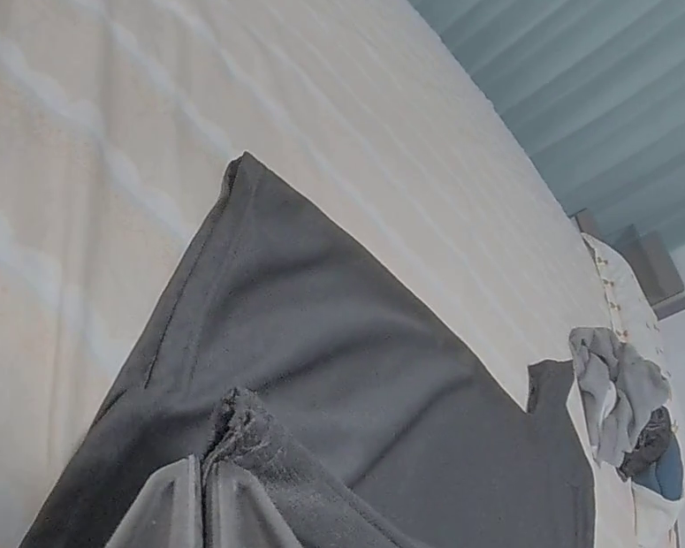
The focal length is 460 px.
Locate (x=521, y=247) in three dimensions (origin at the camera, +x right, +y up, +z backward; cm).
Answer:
(29.1, 4.0, -75.3)

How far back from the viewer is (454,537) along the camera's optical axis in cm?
29.2

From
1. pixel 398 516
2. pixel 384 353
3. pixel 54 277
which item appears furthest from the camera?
pixel 384 353

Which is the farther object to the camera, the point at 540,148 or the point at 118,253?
the point at 540,148

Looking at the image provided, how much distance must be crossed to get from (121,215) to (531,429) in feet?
1.47

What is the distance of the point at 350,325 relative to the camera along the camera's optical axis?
28.2 centimetres

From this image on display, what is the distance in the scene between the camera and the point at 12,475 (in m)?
0.12

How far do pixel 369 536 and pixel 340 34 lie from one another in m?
0.53

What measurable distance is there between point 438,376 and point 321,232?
0.14 m

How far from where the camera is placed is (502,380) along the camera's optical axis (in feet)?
1.52

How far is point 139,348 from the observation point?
6.81 inches

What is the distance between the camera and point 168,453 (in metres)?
0.16

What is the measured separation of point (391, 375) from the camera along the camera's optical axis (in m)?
0.29

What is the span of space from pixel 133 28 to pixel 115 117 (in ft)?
0.28

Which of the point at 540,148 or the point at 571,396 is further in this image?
the point at 540,148

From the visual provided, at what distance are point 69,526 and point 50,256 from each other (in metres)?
0.10

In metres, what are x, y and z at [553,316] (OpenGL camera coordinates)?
(0.343, -0.070, -0.745)

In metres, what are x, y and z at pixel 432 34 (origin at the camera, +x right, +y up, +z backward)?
(0.270, 0.634, -1.173)

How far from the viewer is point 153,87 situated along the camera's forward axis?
240mm

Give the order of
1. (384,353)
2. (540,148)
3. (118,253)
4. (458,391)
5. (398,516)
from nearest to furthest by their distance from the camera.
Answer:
(118,253), (398,516), (384,353), (458,391), (540,148)

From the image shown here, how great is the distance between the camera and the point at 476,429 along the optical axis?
37.0 centimetres

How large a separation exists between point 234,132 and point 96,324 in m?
0.17

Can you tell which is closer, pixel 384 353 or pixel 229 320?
pixel 229 320
